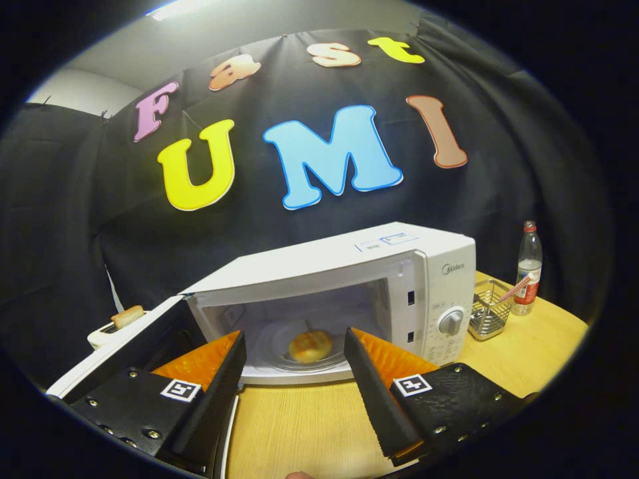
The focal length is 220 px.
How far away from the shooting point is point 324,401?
0.782ft

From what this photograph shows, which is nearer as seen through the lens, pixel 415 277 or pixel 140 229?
pixel 415 277

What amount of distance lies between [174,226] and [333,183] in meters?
0.528

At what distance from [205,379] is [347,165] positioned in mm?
597

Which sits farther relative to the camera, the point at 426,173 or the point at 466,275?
the point at 426,173

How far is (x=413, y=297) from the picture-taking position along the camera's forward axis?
0.790ft

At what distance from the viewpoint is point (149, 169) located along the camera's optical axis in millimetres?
582

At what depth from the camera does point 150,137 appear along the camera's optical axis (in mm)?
576

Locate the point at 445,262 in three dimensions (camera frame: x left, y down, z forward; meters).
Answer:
(-0.140, 0.027, 0.211)

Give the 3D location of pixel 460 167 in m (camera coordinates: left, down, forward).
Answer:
(-0.443, -0.256, 0.533)

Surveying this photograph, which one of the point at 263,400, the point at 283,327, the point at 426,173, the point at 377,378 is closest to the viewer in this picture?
the point at 377,378

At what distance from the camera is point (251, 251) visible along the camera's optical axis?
0.613 m

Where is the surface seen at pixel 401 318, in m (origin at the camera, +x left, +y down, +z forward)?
(-0.107, 0.112, 0.245)

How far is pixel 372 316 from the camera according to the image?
0.403 meters

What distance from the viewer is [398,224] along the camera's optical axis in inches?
17.96

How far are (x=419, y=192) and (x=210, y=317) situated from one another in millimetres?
596

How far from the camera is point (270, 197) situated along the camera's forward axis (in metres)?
0.595

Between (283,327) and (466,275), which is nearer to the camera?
(466,275)

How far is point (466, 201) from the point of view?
1.789ft

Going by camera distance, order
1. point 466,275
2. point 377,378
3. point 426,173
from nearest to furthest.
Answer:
point 377,378 → point 466,275 → point 426,173

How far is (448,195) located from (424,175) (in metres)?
0.102

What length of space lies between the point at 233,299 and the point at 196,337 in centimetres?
10.1

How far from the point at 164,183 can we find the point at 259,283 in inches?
25.72
